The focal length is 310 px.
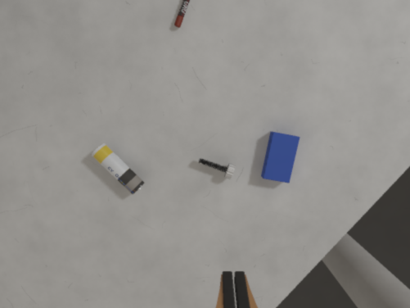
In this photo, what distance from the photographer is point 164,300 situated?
0.42 metres

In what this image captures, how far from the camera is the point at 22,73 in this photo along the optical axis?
15.04 inches

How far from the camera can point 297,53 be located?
37.3cm

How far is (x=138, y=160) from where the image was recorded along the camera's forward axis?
39.4cm

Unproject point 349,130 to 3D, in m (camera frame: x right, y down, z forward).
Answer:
(0.184, -0.029, 0.384)

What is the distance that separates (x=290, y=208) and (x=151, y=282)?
21.5 centimetres

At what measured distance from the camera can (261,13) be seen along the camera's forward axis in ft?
1.21

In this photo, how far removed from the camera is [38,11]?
37.2 centimetres

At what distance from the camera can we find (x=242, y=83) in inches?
14.91

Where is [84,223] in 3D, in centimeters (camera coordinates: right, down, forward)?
(-15.9, 9.2, 40.7)

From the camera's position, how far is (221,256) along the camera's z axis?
1.346 ft

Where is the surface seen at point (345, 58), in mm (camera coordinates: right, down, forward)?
(171, -116, 372)

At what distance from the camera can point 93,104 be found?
38.6cm
